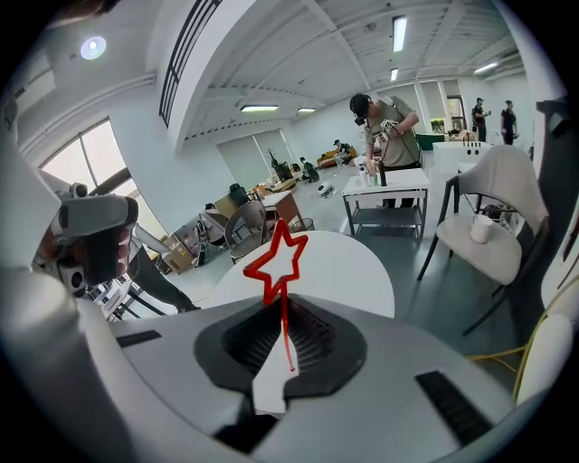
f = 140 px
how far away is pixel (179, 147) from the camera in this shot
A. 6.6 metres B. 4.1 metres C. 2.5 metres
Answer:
C.
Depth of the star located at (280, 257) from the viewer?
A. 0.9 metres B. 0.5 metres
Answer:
B.
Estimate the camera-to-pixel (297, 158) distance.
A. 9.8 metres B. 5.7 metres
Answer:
B.
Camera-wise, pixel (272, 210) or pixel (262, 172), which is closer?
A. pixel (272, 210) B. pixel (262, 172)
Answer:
A.
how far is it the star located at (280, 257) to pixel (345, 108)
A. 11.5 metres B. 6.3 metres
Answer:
B.
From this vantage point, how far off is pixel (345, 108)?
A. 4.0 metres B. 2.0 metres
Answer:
A.
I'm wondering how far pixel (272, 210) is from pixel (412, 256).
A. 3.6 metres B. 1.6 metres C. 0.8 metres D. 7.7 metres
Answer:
B.
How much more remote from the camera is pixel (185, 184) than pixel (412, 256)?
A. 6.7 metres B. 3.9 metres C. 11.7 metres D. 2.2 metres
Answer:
D.
